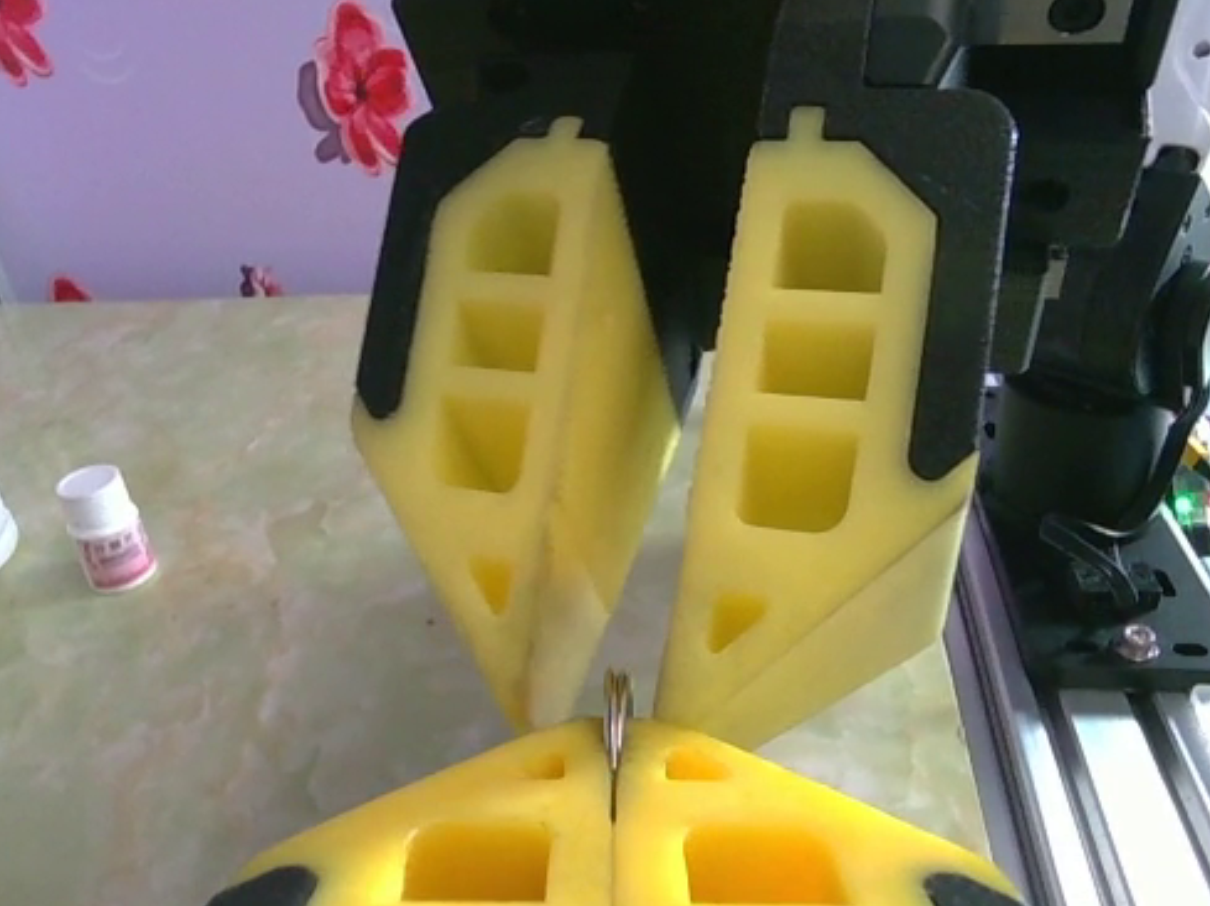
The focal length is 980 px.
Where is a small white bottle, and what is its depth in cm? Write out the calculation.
Location: (100, 511)
Edge pixels: (84, 470), (128, 588)
Span in pixels = √((128 - 84)² + (588 - 470)²) = 126 px
Real span ≈ 5.6 cm
Distance from the camera = focal length × real span / span in pixels = 980 × 5.6 / 126 = 43.6 cm
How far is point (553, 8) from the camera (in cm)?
12.0
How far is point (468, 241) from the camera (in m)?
0.111
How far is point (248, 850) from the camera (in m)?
0.302
